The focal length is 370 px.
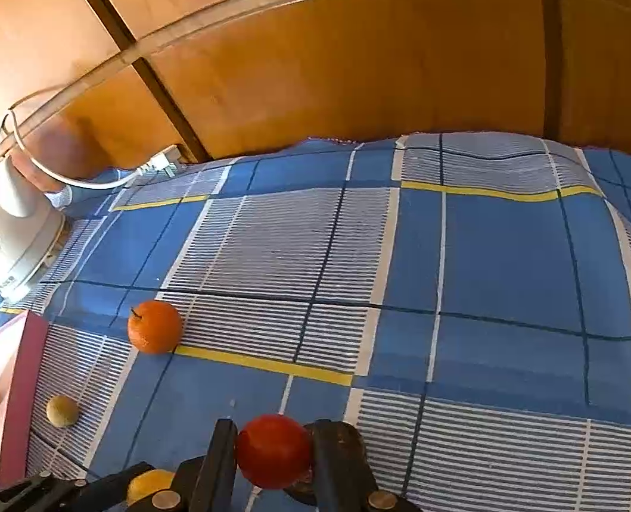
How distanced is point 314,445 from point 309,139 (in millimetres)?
330

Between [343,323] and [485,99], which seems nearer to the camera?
[343,323]

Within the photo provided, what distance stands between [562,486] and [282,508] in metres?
0.147

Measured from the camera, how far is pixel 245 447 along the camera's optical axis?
0.099 metres

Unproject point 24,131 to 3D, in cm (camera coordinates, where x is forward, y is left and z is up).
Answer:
(41.8, 43.6, 22.6)

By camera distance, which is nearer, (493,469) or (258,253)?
(493,469)

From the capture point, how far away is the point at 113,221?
38.4 centimetres

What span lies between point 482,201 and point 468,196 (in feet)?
0.038

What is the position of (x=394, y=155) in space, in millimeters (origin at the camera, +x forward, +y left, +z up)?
(300, -67, 87)

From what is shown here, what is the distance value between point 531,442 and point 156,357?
248mm

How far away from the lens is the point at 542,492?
12.5 centimetres

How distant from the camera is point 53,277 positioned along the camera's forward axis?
0.365 meters

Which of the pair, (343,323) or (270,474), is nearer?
(270,474)

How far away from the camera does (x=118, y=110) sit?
0.382 m

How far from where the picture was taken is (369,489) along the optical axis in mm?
76

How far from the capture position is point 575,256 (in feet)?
0.654

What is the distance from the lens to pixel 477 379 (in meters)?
0.173

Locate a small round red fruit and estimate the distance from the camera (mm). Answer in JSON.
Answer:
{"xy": [274, 450], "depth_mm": 97}
